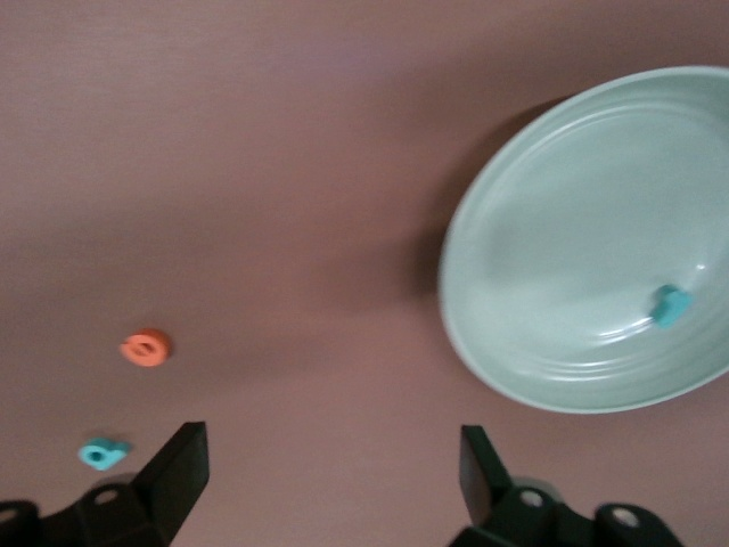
TCP to the pale green plate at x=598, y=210, side/vertical/depth components?
Answer:
13.7 centimeters to the right, 8.6 centimeters up, 8.4 centimeters forward
